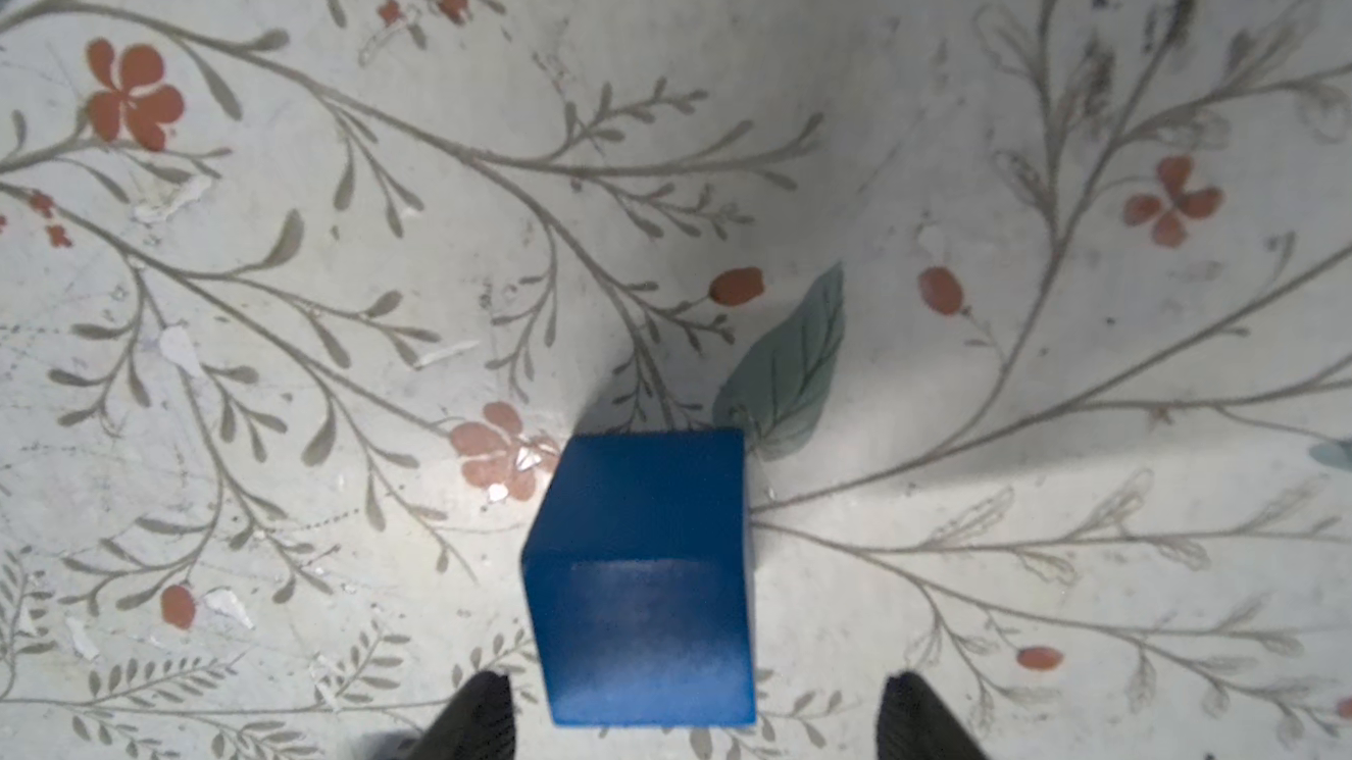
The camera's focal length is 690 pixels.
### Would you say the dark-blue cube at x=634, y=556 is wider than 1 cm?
Yep.

